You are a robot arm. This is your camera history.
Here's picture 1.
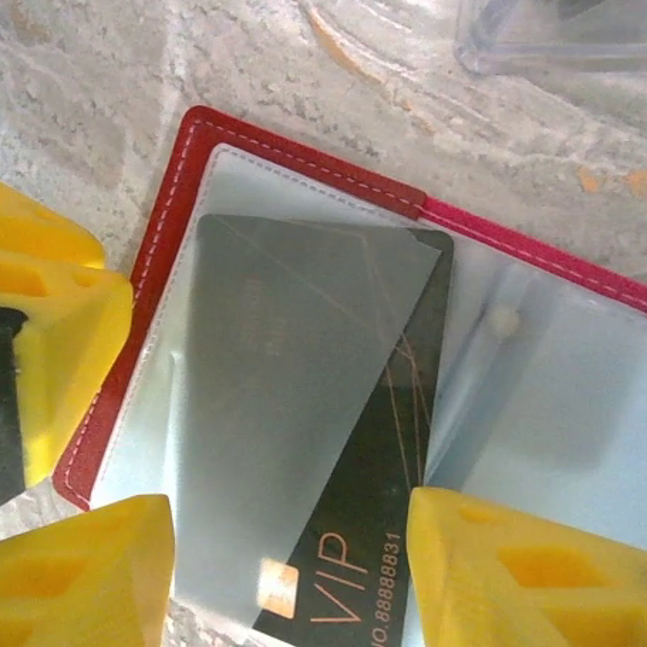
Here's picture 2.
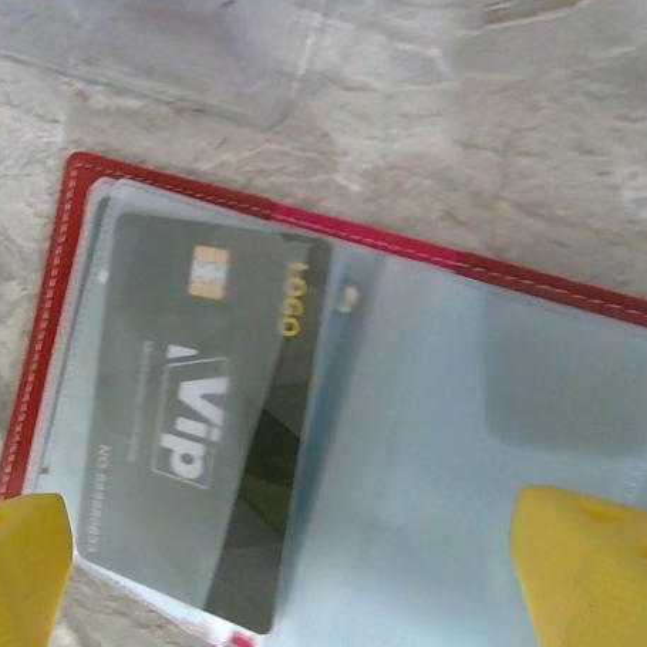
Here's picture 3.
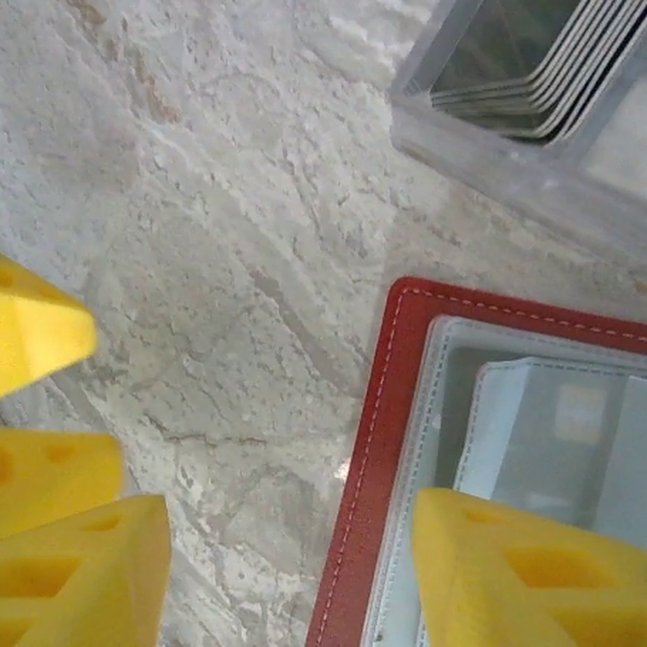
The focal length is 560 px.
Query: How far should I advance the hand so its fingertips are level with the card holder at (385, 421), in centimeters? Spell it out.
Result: four centimetres
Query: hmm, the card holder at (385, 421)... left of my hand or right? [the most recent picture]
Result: right
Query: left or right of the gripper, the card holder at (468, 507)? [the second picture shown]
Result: right
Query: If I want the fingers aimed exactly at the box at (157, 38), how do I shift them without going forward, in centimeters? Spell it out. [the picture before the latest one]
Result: left: three centimetres and up: seven centimetres
